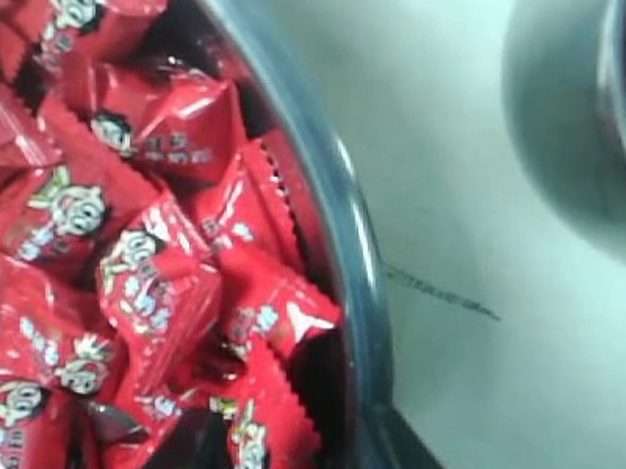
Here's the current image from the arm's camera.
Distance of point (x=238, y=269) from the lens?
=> The depth is 151 millimeters.
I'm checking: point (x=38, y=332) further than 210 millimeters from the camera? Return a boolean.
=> false
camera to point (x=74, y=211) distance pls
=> I'd say 161 millimeters.
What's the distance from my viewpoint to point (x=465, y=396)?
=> Its depth is about 173 millimeters.
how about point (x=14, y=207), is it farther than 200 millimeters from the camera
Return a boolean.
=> false
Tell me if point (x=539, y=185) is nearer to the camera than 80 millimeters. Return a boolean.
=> false
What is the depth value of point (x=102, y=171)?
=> 160 millimeters from the camera.
